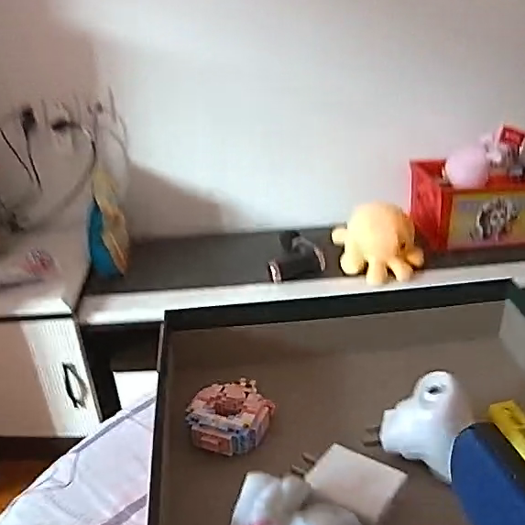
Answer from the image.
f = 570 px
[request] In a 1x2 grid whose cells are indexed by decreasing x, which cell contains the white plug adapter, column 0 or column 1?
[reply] column 0
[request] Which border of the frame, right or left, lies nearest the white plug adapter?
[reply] right
